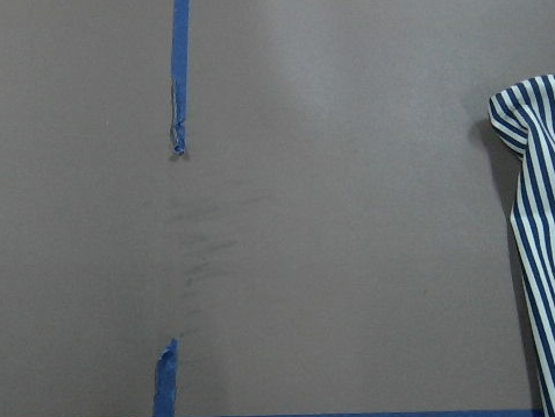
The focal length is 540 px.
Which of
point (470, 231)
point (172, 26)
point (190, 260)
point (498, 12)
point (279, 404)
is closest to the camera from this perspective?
point (279, 404)

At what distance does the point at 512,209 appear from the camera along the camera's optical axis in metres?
0.31

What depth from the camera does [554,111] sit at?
0.33 metres

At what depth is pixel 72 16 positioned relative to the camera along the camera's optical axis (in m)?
0.35

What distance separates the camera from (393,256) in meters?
0.30

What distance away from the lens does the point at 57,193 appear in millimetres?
295

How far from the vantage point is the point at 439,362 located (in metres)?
0.27

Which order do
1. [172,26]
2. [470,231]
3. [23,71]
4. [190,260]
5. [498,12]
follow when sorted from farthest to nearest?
[498,12], [172,26], [23,71], [470,231], [190,260]

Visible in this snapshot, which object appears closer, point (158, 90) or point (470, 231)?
point (470, 231)

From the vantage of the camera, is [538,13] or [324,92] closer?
[324,92]

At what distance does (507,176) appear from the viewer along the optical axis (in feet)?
1.07

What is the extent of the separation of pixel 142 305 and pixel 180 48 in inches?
6.61

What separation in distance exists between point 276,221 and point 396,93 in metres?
0.12

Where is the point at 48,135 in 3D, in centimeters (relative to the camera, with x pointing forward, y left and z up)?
(31.1, 13.2, 4.2)

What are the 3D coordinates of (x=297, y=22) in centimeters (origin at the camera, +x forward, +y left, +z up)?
(36.3, -1.3, 12.2)

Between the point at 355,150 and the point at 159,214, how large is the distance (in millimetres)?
120

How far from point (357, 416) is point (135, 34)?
26.3 centimetres

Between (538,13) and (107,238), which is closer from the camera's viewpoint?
(107,238)

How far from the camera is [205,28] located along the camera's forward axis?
35.5 cm

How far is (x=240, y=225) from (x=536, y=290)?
0.531 ft

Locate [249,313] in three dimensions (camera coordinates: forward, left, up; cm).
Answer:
(27.5, 1.4, -5.4)

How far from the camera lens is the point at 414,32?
368 mm

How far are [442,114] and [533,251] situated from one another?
9.8 centimetres
